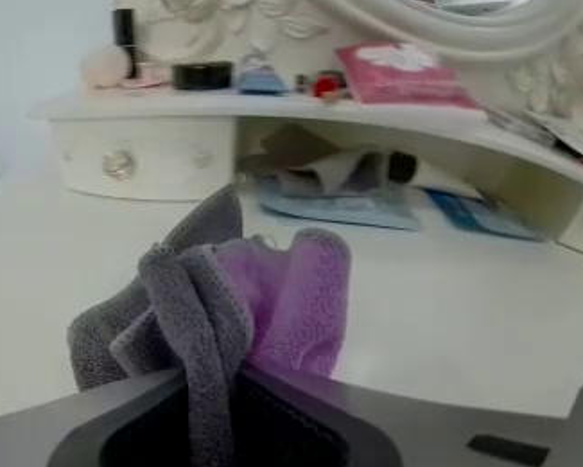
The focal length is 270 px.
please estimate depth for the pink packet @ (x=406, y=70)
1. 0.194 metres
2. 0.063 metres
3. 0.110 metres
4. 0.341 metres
1
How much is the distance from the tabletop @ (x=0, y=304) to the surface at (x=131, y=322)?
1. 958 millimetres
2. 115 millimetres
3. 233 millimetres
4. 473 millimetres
2
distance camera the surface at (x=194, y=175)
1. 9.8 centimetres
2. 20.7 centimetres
2
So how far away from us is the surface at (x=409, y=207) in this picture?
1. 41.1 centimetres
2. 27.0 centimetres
2
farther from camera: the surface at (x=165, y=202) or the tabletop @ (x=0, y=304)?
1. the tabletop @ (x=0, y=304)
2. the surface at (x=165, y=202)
2
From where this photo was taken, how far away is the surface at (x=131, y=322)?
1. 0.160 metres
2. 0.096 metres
2
